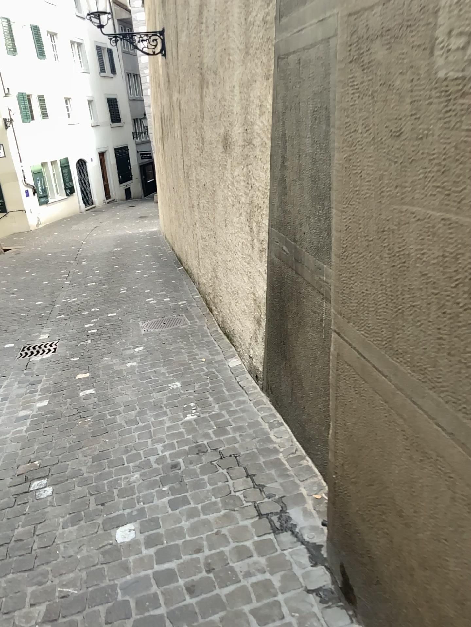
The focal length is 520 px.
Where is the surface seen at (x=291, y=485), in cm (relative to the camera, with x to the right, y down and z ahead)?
(27, 84, 245)

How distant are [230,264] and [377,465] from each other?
2.76m

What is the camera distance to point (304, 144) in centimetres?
202

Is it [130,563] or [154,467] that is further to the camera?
[154,467]

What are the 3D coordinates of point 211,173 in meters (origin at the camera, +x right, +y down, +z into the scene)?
(-0.21, -1.19, 4.67)

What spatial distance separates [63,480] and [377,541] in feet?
6.07

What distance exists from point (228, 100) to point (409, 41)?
285 cm

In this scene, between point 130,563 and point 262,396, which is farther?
point 262,396

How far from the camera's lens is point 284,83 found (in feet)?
7.16

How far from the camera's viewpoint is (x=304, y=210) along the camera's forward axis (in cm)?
215

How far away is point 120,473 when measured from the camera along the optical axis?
2.76m

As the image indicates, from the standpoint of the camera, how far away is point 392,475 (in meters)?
1.33

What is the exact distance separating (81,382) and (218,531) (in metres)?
2.31

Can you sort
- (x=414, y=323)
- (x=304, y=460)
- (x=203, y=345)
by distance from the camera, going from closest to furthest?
(x=414, y=323)
(x=304, y=460)
(x=203, y=345)

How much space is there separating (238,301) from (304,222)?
69.6 inches

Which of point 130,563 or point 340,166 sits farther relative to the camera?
point 130,563

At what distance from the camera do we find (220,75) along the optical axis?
387cm

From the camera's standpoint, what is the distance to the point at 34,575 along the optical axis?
2104 millimetres

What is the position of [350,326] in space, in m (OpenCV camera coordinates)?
(0.33, 0.05, 1.48)

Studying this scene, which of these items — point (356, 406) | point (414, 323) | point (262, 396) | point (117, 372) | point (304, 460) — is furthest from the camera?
point (117, 372)

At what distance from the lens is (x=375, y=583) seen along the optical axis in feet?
5.06

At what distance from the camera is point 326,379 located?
2.23m

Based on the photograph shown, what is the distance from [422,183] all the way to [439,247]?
138 mm
